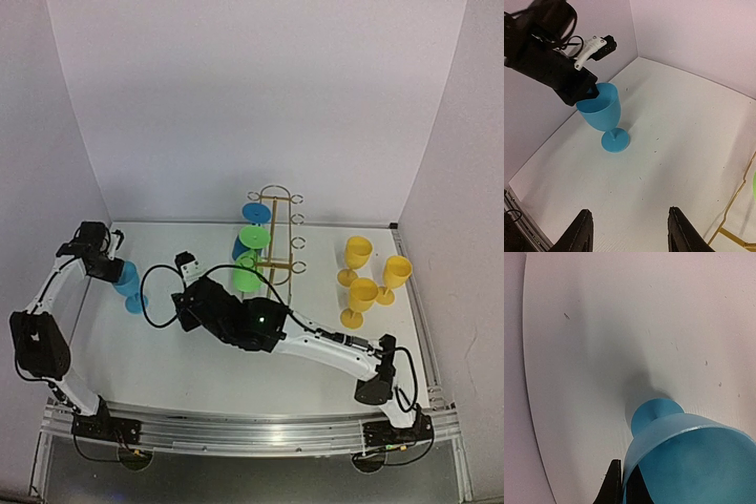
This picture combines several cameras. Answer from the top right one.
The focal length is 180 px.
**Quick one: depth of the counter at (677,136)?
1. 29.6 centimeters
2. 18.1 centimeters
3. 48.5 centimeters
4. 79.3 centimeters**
3

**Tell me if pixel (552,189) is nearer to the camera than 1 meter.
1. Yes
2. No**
1

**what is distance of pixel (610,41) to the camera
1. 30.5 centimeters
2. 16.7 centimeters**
1

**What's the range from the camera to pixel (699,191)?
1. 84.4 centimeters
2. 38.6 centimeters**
2

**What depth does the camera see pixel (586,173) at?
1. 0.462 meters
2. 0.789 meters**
1

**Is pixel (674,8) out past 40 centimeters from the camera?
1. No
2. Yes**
2

